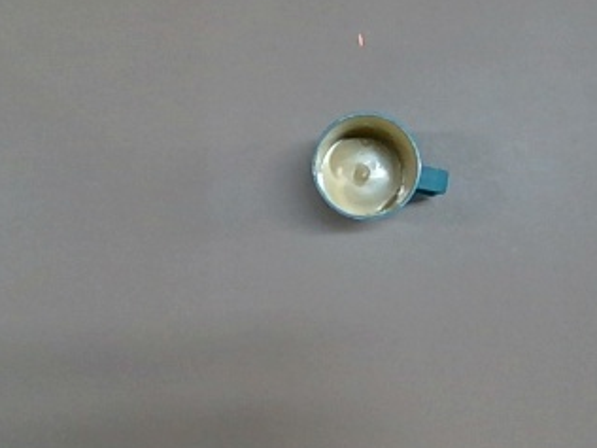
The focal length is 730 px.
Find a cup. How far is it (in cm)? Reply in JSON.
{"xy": [367, 165], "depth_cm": 64.1}
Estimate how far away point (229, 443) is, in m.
0.651
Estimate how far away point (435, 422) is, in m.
0.653
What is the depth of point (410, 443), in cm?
65.3
